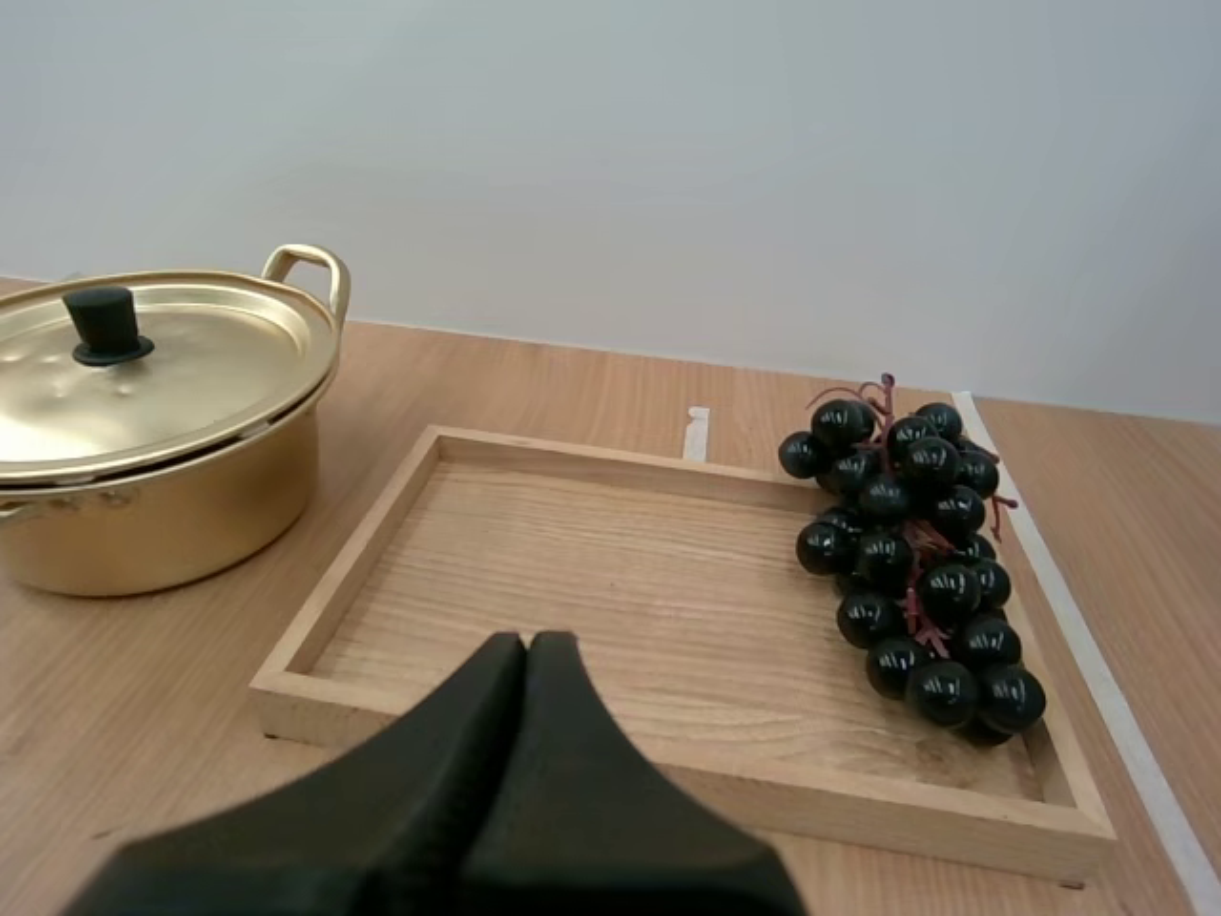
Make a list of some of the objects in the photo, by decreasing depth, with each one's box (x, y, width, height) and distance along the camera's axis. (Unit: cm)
- wooden tray: [252, 427, 862, 455]; 29.8 cm
- black grape bunch: [778, 374, 267, 372]; 26.2 cm
- gold metal pot: [0, 244, 349, 351]; 25.9 cm

